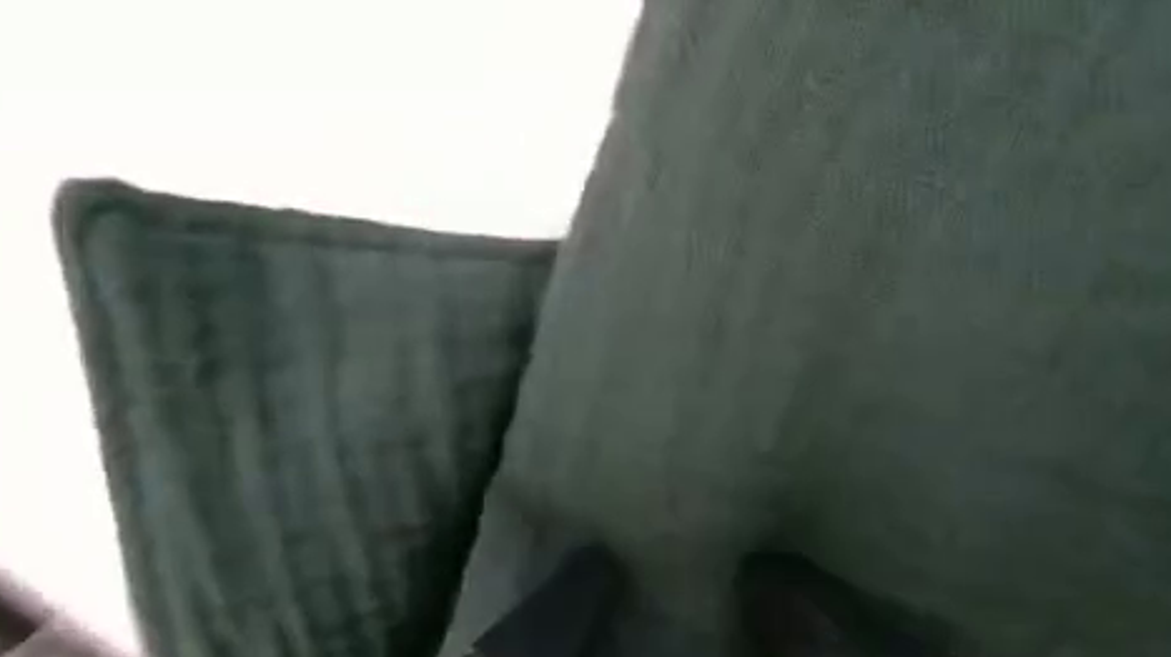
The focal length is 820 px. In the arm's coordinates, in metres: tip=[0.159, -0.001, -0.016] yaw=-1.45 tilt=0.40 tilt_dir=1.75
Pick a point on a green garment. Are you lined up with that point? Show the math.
Green garment: pixel (668, 530)
Spot straight below the gripper: (686, 589)
Error right in the image ≈ -0.003 m
Error up in the image ≈ 0.009 m
Image right, in the arm's axes = (cos(yaw), sin(yaw)) = (cos(-1.45), sin(-1.45)) = (0.121, -0.993)
Image up, in the arm's axes = (-sin(yaw), cos(yaw)) = (0.993, 0.121)
Move = error right × image right + error up × image up = -0.003 × (0.121, -0.993) + 0.009 × (0.993, 0.121) = (0.009, 0.004) m
New position = tip + move = (0.159, -0.001) + (0.009, 0.004) = (0.168, 0.003) m
Length of the move = √(0.009² + 0.004²) = 0.010 m
Lined up (within 0.02 m)? 0.010 < 0.02, so yes
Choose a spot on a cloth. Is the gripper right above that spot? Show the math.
Cloth: pixel (668, 630)
Spot straight below the gripper: (686, 589)
Error right in the image ≈ -0.003 m
Error up in the image ≈ -0.006 m
Image right, in the arm's axes = (cos(yaw), sin(yaw)) = (cos(-1.45), sin(-1.45)) = (0.121, -0.993)
Image up, in the arm's axes = (-sin(yaw), cos(yaw)) = (0.993, 0.121)
Move = error right × image right + error up × image up = -0.003 × (0.121, -0.993) + (-0.006) × (0.993, 0.121) = (-0.006, 0.002) m
New position = tip + move = (0.159, -0.001) + (-0.006, 0.002) = (0.153, 0.001) m
Length of the move = √((-0.006)² + 0.002²) = 0.006 m
Lined up (within 0.02 m)? 0.006 < 0.02, so yes
